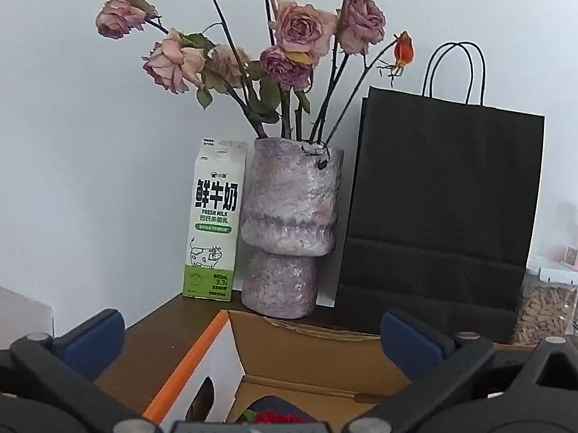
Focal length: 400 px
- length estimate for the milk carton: 22.9 cm.
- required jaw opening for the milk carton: 6.8 cm.
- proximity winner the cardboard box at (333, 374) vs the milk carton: The cardboard box.
